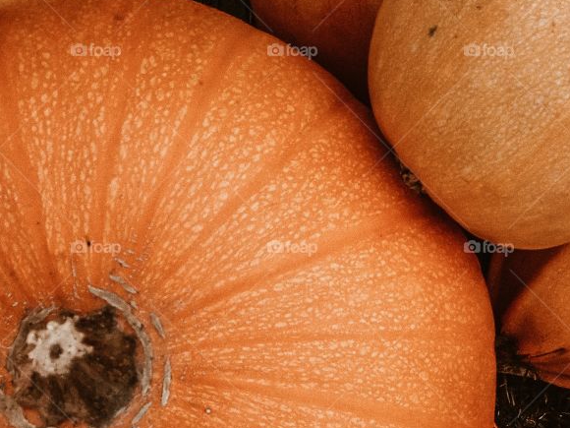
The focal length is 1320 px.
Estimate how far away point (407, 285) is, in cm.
66.2
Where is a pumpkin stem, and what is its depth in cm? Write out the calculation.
Position in the image: (74, 367)
Edges: (11, 373), (142, 359)
Size in pixels = √((142 - 11)² + (373 - 359)²) = 132 px
Physical size ≈ 6.0 cm
Depth = focal length × physical size / size in pixels = 1320 × 6.0 / 132 = 60.0 cm
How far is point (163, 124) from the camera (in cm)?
62.9
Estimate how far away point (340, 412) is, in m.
0.637
